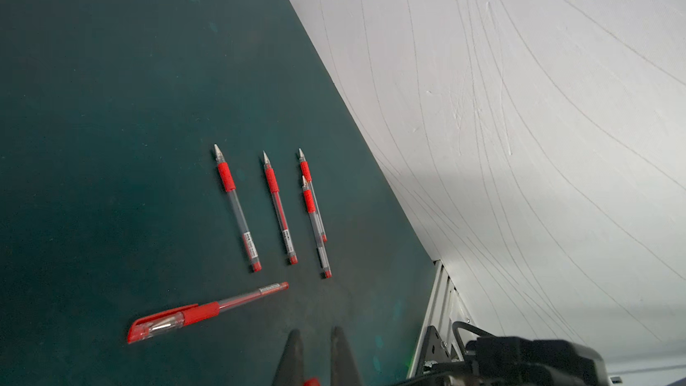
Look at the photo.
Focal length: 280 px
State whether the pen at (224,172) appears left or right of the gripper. Left
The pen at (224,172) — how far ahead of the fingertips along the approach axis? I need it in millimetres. 209 mm
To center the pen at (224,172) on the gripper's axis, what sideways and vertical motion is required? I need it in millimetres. 94 mm to the left and 28 mm down
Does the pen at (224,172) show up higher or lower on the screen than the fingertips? Higher
